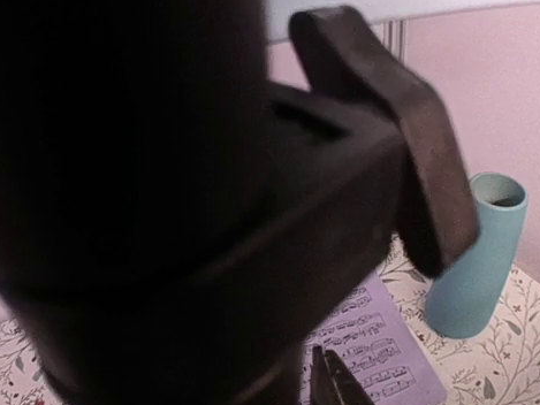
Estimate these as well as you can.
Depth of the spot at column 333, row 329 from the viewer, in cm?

50.4cm

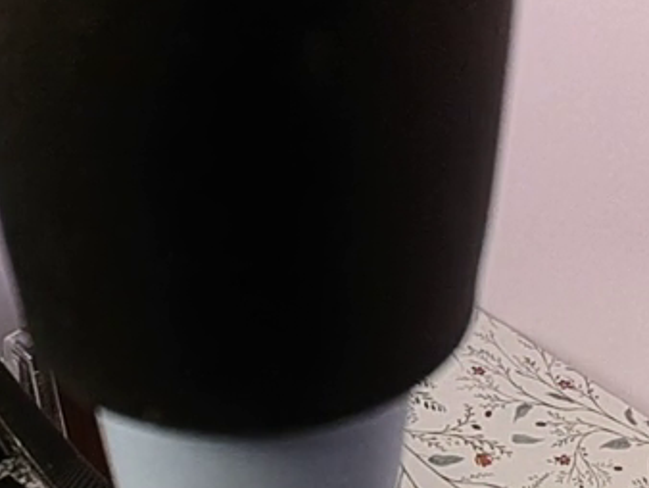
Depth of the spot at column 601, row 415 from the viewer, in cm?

58.6cm

